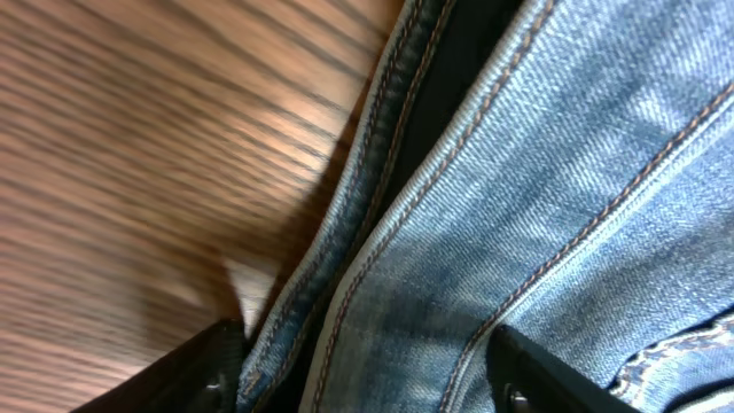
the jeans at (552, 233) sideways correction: Right: 4 cm
